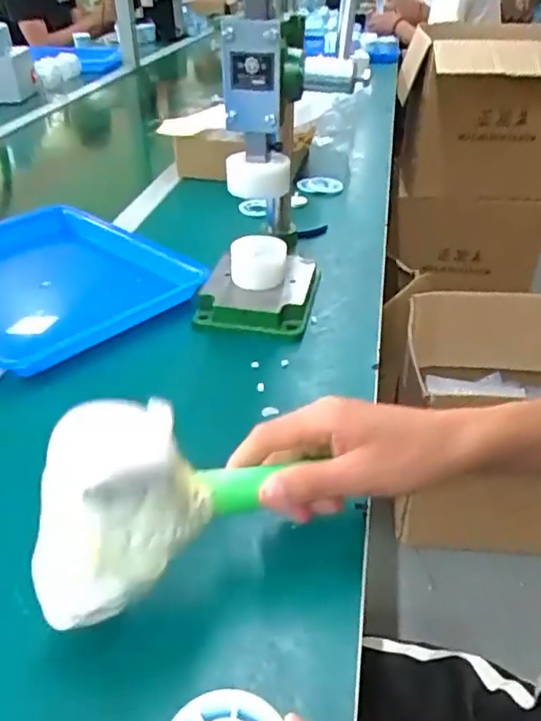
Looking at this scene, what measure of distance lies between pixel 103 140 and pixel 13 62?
1.586ft

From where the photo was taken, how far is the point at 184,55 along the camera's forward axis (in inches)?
83.96

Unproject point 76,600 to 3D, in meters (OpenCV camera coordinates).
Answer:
(-0.096, 0.119, 0.288)

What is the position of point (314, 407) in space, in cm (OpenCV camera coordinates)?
(2.7, 2.9, 36.0)

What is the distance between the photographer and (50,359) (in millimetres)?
547

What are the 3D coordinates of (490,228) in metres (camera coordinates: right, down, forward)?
(0.697, -0.420, 1.838)

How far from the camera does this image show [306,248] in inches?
29.72

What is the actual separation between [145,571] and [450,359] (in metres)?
1.095

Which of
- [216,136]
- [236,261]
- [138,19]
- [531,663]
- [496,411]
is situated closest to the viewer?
[496,411]

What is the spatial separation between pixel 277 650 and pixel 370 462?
0.399 ft

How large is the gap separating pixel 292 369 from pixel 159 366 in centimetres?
13.0

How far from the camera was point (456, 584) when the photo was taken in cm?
119.1

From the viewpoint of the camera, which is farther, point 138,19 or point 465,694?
point 138,19

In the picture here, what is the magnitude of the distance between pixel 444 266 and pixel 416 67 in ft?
1.991

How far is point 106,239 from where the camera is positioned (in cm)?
75.5

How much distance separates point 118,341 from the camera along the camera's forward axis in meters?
0.598

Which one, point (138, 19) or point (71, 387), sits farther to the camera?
point (138, 19)

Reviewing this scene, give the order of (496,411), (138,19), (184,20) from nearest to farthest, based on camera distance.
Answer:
(496,411)
(138,19)
(184,20)

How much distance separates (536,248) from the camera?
1880 millimetres

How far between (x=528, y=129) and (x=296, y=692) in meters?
1.690

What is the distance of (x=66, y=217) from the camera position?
0.793m

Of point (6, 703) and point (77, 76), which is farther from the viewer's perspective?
point (77, 76)

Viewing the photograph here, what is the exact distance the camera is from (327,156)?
1129mm
